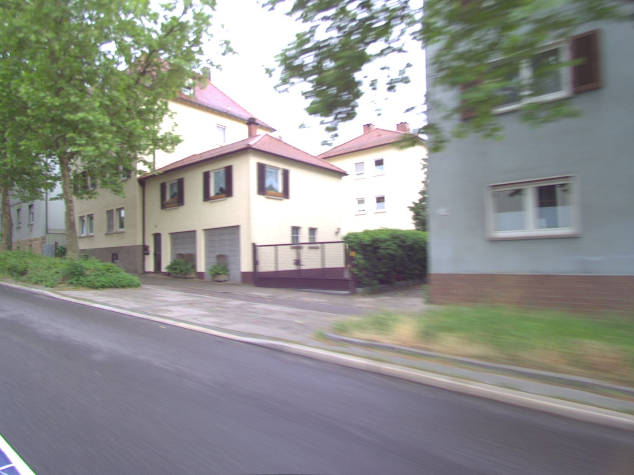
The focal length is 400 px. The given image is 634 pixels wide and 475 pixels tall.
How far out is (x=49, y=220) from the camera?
1213 inches

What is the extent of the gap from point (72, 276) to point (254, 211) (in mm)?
7122

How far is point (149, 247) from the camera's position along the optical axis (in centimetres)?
2111

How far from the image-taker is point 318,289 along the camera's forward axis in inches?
560

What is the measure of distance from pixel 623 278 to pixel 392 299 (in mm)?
5504

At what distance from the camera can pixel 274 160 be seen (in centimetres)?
1766

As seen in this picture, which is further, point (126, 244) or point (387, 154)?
point (387, 154)

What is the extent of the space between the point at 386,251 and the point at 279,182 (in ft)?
20.6

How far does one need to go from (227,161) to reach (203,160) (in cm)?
145

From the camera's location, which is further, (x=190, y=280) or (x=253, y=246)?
(x=190, y=280)

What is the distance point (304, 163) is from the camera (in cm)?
1908

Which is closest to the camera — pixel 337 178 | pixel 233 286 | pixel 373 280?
pixel 373 280

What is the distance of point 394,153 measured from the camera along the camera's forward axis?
1160 inches

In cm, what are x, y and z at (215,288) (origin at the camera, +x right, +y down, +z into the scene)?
(-402, 197, 1539)

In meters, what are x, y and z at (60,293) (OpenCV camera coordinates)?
(-7.64, 1.61, 11.23)

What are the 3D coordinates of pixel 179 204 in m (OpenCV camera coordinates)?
(-6.90, -1.63, 19.32)

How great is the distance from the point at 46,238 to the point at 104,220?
11125 millimetres

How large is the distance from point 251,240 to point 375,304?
6.80 m

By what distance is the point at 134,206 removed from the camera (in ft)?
70.3

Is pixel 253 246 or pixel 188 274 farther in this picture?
pixel 188 274

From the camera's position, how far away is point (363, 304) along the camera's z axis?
451 inches

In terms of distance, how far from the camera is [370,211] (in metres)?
30.6

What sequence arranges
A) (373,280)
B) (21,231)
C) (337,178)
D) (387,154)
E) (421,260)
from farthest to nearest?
(21,231)
(387,154)
(337,178)
(421,260)
(373,280)
